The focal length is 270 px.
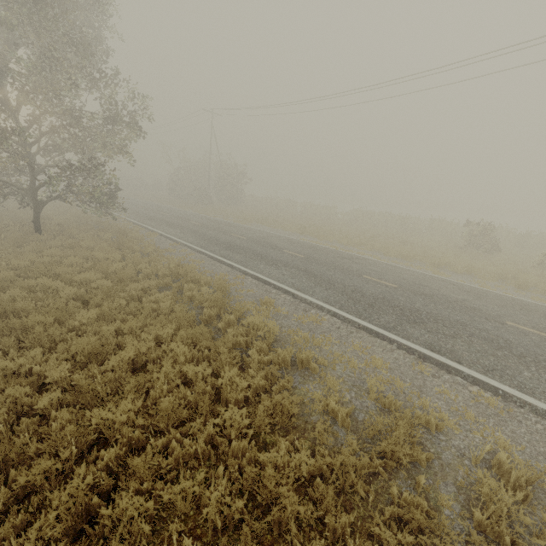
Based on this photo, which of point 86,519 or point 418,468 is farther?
point 418,468

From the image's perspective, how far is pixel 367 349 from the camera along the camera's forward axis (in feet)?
23.3

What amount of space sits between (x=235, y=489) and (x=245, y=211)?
30.9 meters

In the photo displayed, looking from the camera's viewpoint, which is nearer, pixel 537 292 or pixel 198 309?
pixel 198 309

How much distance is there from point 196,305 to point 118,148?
36.9ft

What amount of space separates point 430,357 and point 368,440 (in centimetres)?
320

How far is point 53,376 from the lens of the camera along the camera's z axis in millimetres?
5188

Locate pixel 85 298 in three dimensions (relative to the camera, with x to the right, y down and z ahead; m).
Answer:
(-5.96, 0.80, 8.69)

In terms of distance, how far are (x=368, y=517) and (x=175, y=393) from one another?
3.54 meters

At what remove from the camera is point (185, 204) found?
3500cm

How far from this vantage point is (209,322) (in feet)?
26.1

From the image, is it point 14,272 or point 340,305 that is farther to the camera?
point 14,272

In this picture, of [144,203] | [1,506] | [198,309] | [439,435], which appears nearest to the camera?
[1,506]

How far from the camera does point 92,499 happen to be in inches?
138

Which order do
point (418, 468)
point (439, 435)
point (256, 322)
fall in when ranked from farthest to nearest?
point (256, 322), point (439, 435), point (418, 468)

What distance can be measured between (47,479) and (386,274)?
12269mm

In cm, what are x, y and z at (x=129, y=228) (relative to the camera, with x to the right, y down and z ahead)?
(-1049, -327, 1992)

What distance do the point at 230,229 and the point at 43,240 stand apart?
11039mm

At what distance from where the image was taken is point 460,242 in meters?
21.6

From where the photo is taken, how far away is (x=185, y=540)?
10.7ft

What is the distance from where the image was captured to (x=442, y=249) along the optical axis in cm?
1880

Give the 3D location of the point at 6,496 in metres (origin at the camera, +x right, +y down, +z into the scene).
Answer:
(-3.38, 2.83, 3.46)

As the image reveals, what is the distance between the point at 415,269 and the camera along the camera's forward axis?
571 inches
